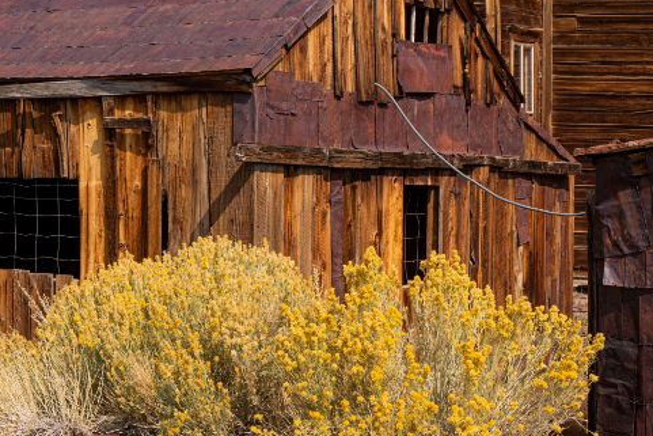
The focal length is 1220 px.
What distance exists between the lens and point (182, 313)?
7.87m

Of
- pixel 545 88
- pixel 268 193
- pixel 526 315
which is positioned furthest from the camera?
pixel 545 88

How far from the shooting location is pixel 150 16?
1134cm

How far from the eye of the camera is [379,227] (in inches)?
454

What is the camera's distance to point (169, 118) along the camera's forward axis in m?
10.3

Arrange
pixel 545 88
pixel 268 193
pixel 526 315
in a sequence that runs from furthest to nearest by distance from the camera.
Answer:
1. pixel 545 88
2. pixel 268 193
3. pixel 526 315

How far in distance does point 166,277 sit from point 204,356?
0.96 metres

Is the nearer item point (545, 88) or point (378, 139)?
point (378, 139)

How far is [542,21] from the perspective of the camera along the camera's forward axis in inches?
679

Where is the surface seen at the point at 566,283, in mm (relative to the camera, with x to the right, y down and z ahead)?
(2922, 793, 14853)

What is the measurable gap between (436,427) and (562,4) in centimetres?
1192

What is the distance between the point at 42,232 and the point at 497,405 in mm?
5669

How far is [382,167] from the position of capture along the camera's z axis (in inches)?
456

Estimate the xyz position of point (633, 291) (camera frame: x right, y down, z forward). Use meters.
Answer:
(1.91, 0.46, 7.61)

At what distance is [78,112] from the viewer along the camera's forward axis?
10.6 m

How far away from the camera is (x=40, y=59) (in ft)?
36.0

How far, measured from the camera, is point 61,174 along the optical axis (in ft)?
35.0

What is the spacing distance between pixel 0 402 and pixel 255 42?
13.1 feet

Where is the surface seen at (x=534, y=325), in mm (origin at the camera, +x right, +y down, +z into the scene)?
(1285, 664, 7554)

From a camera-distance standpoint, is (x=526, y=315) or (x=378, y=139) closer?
(x=526, y=315)

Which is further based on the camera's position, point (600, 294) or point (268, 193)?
point (268, 193)

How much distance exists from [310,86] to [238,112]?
950mm

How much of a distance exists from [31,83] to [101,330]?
3.72 m
